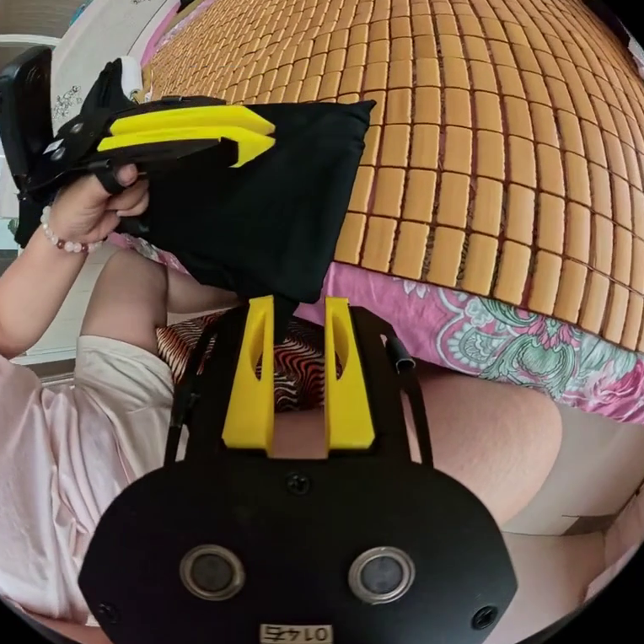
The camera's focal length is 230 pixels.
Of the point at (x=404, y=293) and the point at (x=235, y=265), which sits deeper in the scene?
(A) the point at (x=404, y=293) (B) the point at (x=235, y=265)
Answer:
(B)
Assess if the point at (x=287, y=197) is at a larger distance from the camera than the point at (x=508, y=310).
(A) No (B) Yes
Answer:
(B)
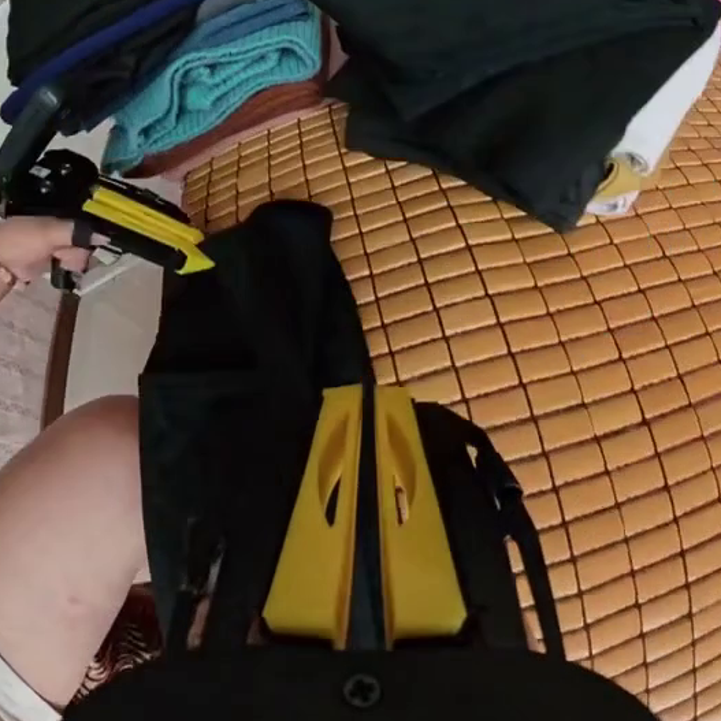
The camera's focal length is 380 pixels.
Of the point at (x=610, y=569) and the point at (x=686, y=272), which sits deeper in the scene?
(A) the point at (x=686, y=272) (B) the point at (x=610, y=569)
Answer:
(A)
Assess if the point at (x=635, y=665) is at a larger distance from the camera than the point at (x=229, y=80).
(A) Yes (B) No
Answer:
(B)
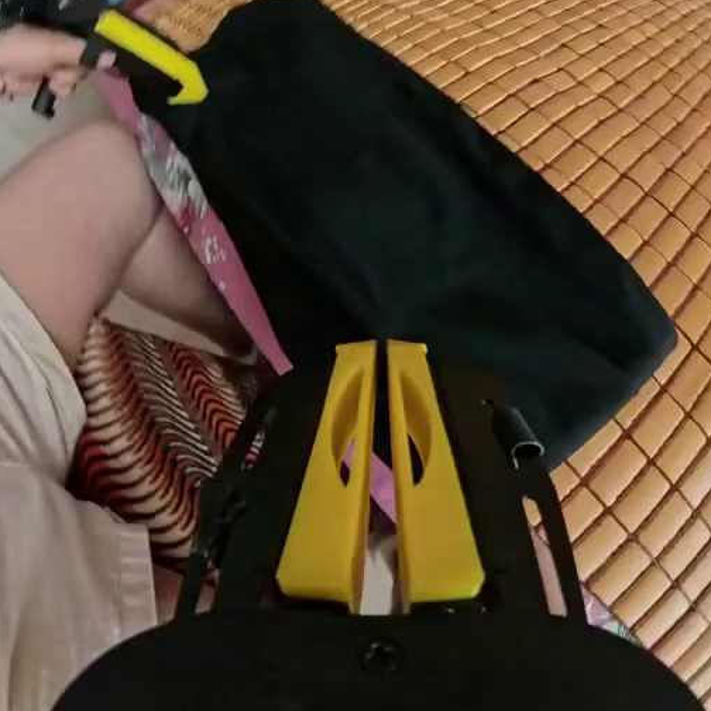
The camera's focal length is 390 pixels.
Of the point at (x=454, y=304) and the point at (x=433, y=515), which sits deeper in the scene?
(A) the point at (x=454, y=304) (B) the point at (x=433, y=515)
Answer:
(A)
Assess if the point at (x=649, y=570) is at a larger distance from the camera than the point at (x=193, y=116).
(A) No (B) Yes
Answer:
(A)
